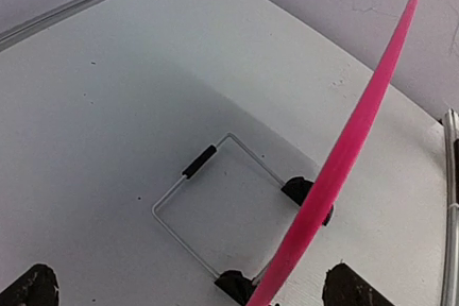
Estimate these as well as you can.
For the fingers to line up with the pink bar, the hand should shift 1.2 inches to the right.
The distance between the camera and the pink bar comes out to 3.4 inches.
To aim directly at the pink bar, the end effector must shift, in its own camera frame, up.
